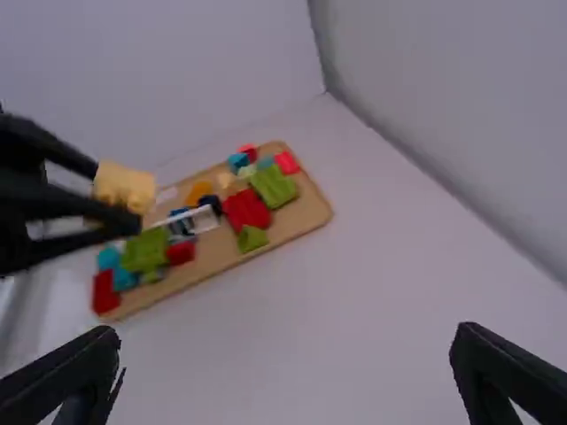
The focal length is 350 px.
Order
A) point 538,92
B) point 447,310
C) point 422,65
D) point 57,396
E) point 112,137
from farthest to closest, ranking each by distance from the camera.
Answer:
point 112,137, point 422,65, point 447,310, point 538,92, point 57,396

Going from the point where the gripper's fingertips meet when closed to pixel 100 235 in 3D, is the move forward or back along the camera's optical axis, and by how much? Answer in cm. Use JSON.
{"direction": "forward", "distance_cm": 10.5}

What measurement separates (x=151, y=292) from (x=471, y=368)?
48.8 cm

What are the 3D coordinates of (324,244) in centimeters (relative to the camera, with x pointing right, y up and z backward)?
(5.6, -3.9, -48.4)

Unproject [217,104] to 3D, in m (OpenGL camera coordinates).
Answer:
(-0.146, 0.243, -0.756)

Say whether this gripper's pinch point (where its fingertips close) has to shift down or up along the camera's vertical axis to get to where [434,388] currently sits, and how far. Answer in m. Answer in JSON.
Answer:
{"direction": "down", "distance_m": 0.125}

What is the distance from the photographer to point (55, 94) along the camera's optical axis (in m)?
0.650

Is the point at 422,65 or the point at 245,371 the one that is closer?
the point at 245,371

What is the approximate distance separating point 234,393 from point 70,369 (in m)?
0.334

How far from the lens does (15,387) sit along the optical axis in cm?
6.2

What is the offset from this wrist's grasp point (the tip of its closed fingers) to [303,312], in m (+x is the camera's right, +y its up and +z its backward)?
(0.022, -0.081, -0.322)

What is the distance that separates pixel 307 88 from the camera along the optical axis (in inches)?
31.45

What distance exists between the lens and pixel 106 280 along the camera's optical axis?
1.705 feet

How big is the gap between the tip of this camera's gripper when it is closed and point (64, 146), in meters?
0.182

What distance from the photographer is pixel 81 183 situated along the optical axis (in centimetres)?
76.4

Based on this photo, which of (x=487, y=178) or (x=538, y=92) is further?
(x=487, y=178)

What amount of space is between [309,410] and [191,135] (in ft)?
2.042

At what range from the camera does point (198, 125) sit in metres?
0.769

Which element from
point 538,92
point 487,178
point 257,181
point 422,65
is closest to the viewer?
point 538,92

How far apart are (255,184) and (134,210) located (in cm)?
38.8

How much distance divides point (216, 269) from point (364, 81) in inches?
17.25

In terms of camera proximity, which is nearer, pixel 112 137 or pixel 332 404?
pixel 332 404

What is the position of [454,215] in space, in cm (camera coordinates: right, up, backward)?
(22.5, 0.1, -45.9)

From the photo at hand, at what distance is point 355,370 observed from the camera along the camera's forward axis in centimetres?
35.2

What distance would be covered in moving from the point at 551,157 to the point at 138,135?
713 millimetres

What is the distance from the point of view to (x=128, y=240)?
1.758ft

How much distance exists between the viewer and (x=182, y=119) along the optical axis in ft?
2.460
